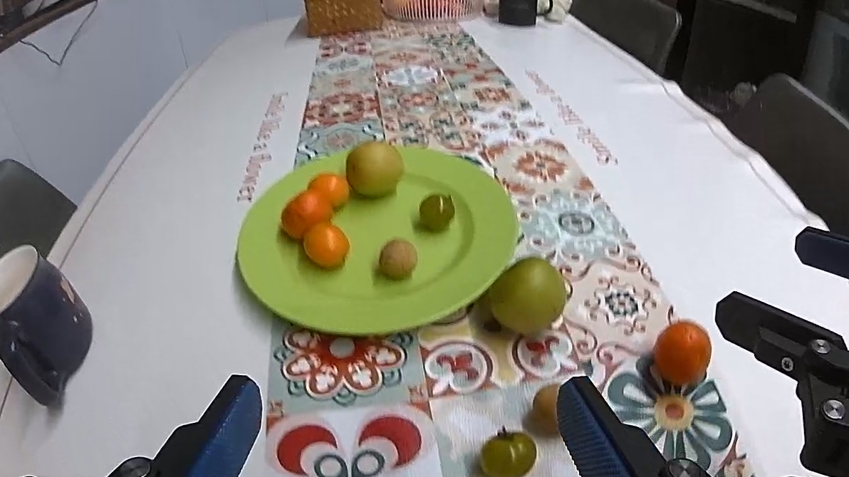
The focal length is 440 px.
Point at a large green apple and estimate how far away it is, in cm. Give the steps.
Location: (528, 296)
Opposite edges: (503, 328), (555, 267)
Span in pixels = √((555 - 503)² + (328 - 267)²) = 80 px
Real span ≈ 4.9 cm
Distance from the camera = focal length · real span / span in pixels = 440 · 4.9 / 80 = 26.9 cm
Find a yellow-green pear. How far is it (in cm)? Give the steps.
Location: (375, 168)
Opposite edges: (345, 170), (404, 170)
Span in pixels = 404 - 345 = 59 px
Real span ≈ 5.0 cm
Distance from the camera = focal length · real span / span in pixels = 440 · 5.0 / 59 = 37.3 cm
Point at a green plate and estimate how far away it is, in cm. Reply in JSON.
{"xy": [465, 279], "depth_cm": 29.5}
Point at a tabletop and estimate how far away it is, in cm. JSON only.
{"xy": [164, 223], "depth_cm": 39.1}
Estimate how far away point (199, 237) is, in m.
0.372
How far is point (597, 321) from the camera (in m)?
0.282
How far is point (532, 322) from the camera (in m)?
0.256
